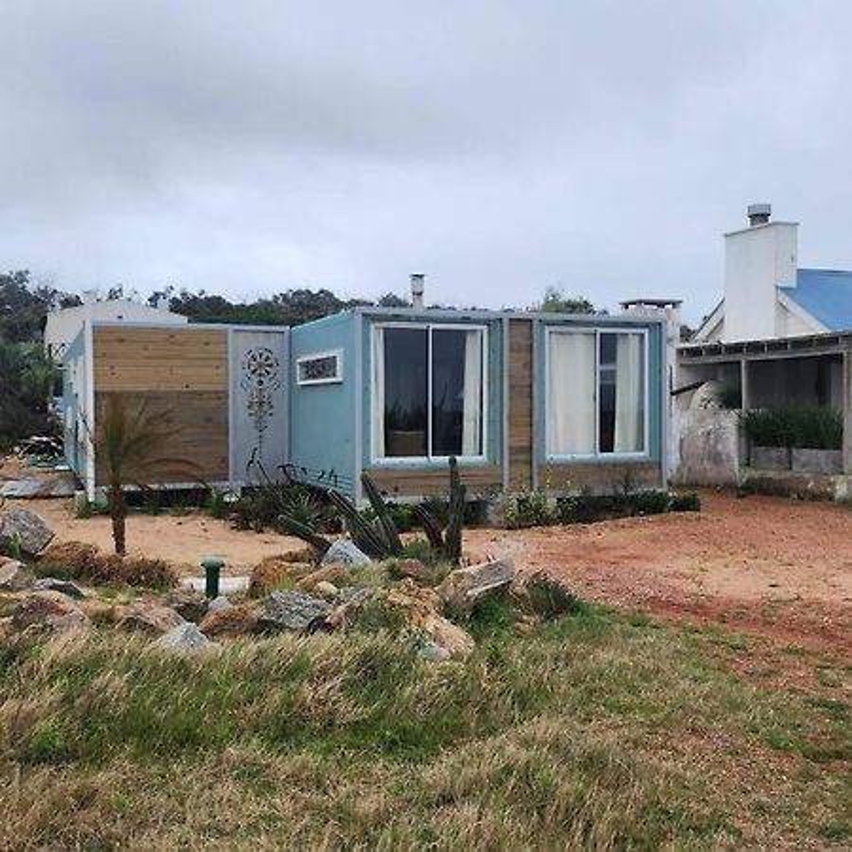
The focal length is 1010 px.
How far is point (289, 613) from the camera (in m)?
5.41
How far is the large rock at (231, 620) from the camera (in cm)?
537.9
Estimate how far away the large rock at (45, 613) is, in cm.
505.1
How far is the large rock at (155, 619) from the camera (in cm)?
521.1
